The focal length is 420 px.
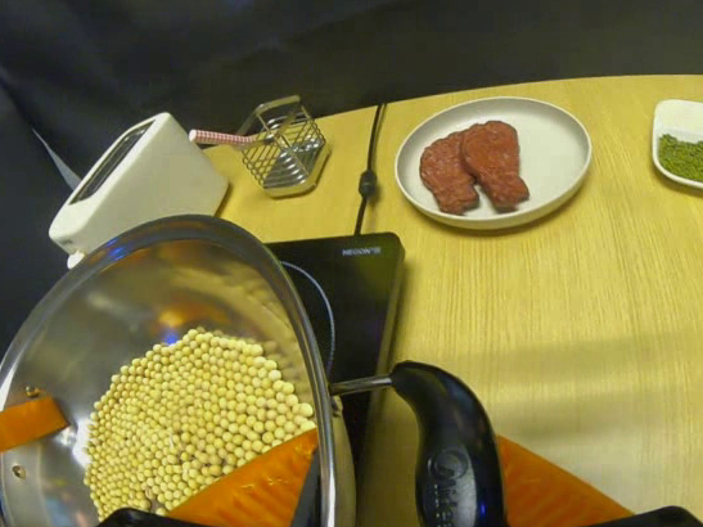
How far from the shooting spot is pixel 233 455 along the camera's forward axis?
0.596ft

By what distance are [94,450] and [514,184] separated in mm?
431

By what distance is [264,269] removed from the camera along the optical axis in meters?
0.157

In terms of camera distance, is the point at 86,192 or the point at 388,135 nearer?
the point at 86,192

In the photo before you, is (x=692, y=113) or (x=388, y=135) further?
(x=388, y=135)

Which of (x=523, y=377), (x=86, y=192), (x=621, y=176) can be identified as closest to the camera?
(x=523, y=377)

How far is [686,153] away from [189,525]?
0.479m

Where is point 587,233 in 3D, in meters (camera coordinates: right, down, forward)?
(0.207, -0.030, 0.320)

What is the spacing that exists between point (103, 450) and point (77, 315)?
104 millimetres

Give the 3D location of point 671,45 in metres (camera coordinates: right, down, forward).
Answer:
(0.431, -0.347, 0.364)

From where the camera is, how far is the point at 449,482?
0.284 feet

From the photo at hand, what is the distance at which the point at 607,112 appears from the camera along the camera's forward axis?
0.402 m

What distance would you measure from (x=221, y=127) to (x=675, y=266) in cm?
71.0

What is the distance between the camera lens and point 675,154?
307 millimetres

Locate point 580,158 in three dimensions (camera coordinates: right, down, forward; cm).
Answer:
(22.6, -11.9, 35.4)

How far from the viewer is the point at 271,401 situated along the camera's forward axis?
0.194 meters

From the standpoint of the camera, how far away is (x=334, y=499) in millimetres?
91

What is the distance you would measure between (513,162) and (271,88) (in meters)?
0.421

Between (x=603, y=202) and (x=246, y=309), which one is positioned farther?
(x=603, y=202)

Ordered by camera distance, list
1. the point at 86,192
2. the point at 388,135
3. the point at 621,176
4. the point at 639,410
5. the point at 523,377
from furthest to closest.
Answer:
1. the point at 388,135
2. the point at 86,192
3. the point at 621,176
4. the point at 523,377
5. the point at 639,410

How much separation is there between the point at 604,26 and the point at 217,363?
0.613 m

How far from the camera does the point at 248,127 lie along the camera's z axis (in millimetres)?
495

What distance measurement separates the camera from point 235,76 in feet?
1.940
